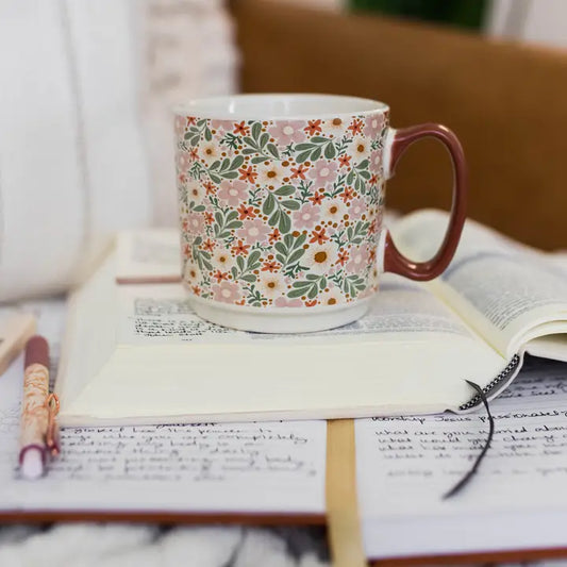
Do you know how wide the pen is (millimeters)?
Answer: About 13 millimeters.
Let me know the depth of the white mug rim. I need it in millimeters.
Answer: About 502 millimeters.
Ignore everything else; how wide is the floral ceramic mug (millimeters)?
Answer: About 97 millimeters.
Based on this photo, what's the distance between the pen at [37, 411] and the pen clip at [52, 426] (millimeters)?
Answer: About 9 millimeters.
I need the length of the white mug rim. I need it in millimeters.
Answer: About 98 millimeters.
What is the maximum extent of the mug base (millimeters)?
Answer: About 68 millimeters.
